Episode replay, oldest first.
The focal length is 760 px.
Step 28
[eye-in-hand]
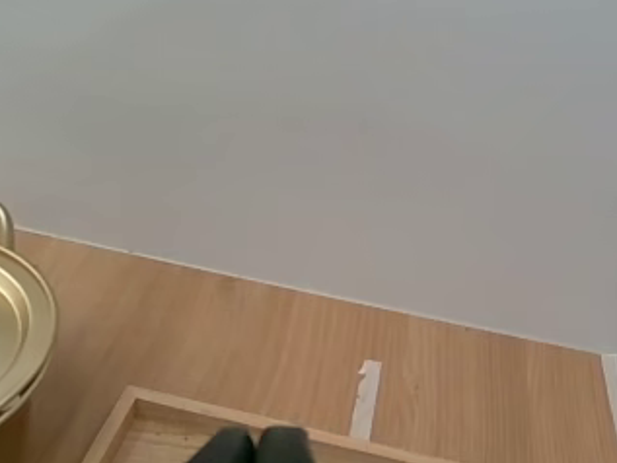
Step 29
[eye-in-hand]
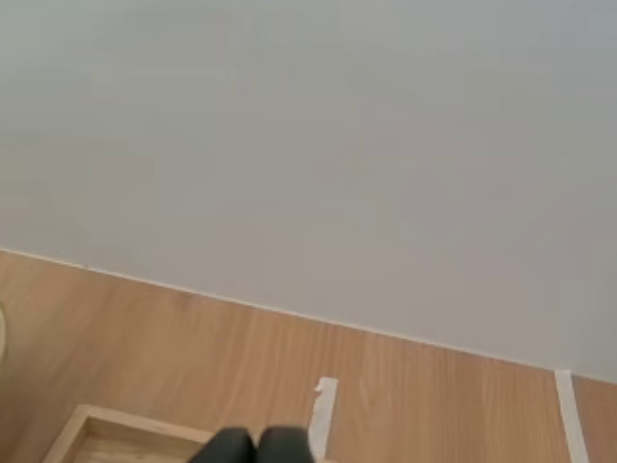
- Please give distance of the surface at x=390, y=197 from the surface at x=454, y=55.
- 0.101 meters
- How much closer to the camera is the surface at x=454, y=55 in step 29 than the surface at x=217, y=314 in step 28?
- 0.077 meters
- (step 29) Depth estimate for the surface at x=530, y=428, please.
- 0.478 meters
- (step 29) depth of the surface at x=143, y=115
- 0.486 meters
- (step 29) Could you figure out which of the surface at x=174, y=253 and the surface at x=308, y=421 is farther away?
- the surface at x=174, y=253
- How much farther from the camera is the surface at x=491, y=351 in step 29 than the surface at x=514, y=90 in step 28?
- 0.092 meters
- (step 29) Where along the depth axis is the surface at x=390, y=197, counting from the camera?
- 0.488 meters
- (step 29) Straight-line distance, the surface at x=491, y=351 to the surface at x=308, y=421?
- 0.155 meters
